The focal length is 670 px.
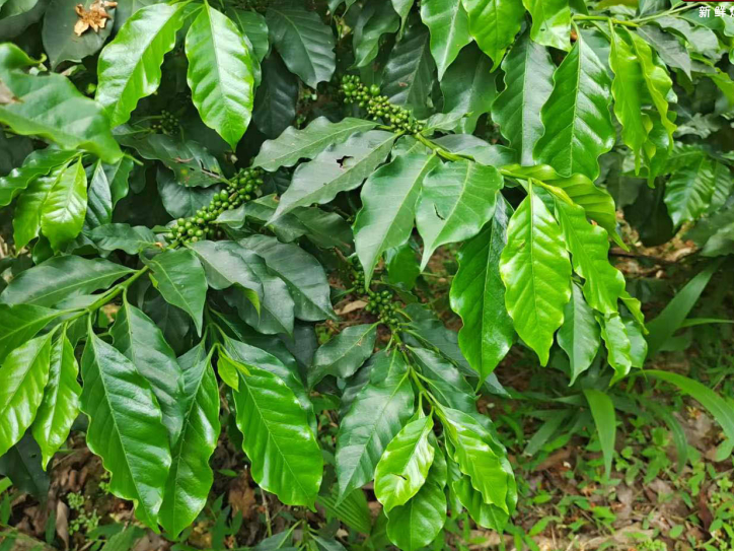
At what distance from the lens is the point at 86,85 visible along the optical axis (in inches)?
46.3

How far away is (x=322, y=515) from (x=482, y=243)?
4.09 ft

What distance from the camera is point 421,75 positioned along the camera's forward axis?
1107 millimetres

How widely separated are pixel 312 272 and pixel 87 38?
19.1 inches

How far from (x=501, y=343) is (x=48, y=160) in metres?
0.66

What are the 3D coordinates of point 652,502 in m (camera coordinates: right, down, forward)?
(0.82, 0.65, 1.99)

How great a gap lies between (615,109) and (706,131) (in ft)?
4.27

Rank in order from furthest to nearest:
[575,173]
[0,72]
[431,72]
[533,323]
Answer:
1. [431,72]
2. [575,173]
3. [533,323]
4. [0,72]

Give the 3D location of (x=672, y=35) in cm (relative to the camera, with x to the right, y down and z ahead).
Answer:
(54, -42, 118)

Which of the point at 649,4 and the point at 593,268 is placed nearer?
the point at 593,268

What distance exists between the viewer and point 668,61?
45.1 inches

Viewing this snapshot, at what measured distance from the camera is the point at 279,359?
95 centimetres

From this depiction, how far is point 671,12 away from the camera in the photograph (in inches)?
47.1

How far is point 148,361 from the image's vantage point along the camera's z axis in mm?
818

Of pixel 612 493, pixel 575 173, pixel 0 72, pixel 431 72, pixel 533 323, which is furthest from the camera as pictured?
pixel 612 493

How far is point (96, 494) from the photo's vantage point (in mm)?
1843

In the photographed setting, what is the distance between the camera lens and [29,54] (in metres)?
1.08

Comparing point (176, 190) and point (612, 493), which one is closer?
point (176, 190)

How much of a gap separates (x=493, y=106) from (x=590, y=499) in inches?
56.9

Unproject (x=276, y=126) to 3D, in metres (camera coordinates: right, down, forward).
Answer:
(-0.16, -0.26, 1.16)

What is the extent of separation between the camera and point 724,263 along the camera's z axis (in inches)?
85.8

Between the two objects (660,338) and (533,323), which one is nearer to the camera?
(533,323)

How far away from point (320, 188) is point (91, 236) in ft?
1.16
